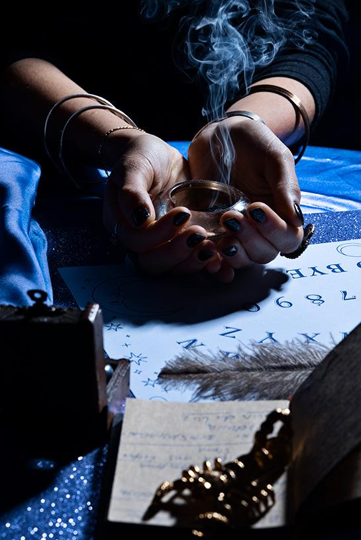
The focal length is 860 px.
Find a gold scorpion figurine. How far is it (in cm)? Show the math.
Pixel: (232, 482)
Edge pixels: (145, 519), (291, 439)
Span in the image = sqrt((291 - 145)**2 + (519 - 439)**2) = 166 px
True span ~ 8.4 cm
Distance = focal length * true span / span in the image = 860 * 8.4 / 166 = 43.5 cm
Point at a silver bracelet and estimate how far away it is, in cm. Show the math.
Pixel: (79, 112)
Edge pixels: (59, 159), (113, 106)
Span in the image = sqrt((113 - 59)**2 + (159 - 106)**2) = 76 px
True span ~ 7.2 cm
Distance = focal length * true span / span in the image = 860 * 7.2 / 76 = 81.5 cm
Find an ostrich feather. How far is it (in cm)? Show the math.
Pixel: (244, 370)
Edge pixels: (158, 380), (322, 359)
Span in the image = sqrt((322 - 158)**2 + (380 - 359)**2) = 165 px
True span ~ 10.2 cm
Distance = focal length * true span / span in the image = 860 * 10.2 / 165 = 53.2 cm
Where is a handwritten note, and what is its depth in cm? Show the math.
Pixel: (181, 449)
Edge pixels: (114, 474), (287, 405)
Span in the image = sqrt((287 - 114)**2 + (474 - 405)**2) = 186 px
True span ~ 9.9 cm
Distance = focal length * true span / span in the image = 860 * 9.9 / 186 = 45.8 cm
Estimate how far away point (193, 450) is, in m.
0.453
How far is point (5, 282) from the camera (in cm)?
59.0
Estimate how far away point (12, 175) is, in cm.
70.6
